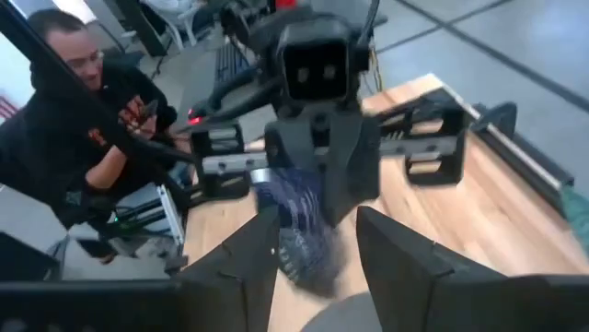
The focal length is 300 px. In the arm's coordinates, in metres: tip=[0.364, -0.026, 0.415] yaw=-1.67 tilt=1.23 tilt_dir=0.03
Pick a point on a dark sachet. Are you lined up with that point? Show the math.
Dark sachet: pixel (296, 211)
Where the gripper would land if it went straight down: (342, 264)
Gap right in the image ≈ -0.014 m
Gap up in the image ≈ 0.019 m
Image right, in the arm's axes = (cos(yaw), sin(yaw)) = (cos(-1.67), sin(-1.67)) = (-0.099, -0.995)
Image up, in the arm's axes = (-sin(yaw), cos(yaw)) = (0.995, -0.099)
Move = gap right × image right + gap up × image up = -0.014 × (-0.099, -0.995) + 0.019 × (0.995, -0.099) = (0.020, 0.012) m
Target = tip + move = (0.364, -0.026) + (0.020, 0.012) = (0.384, -0.014) m
Distance to move = √(0.020² + 0.012²) = 0.023 m
Lined up (within 0.02 m)? 0.023 ≥ 0.02, so no
